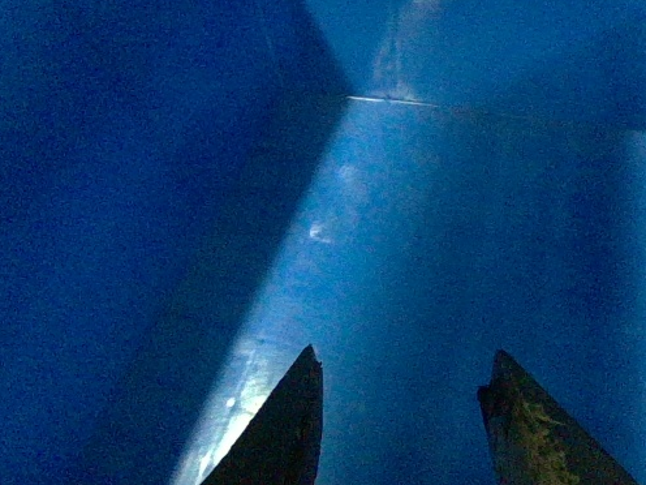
How far off is the tub floor at (x=449, y=211) from whoever took this picture in cm? Roughly is fine. Digits only.
Answer:
29
How far into the scene is the point at (x=451, y=291), counting from the camera in cm? Roughly is fine. Digits only.
Answer:
26
how far is the point at (x=358, y=235) from the tub floor at (x=449, y=211) in real life
I need it in cm. Roughly is fine. Digits only.
Answer:
5
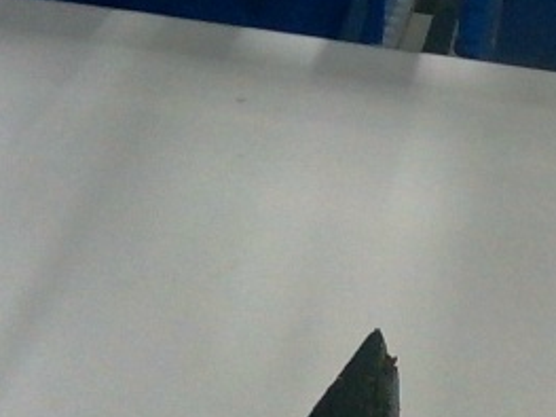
How far off is the white table at (x=184, y=284) from whoever took this picture in cm? Roughly is fine. Digits only.
Answer:
39
How far into the scene is the point at (x=337, y=390), counting from the camera in cm? Roughly is fine. Digits only.
Answer:
9
how far is the point at (x=163, y=136) from the point at (x=337, y=390) in real life
I need it in cm. Roughly is fine. Digits only.
Answer:
38
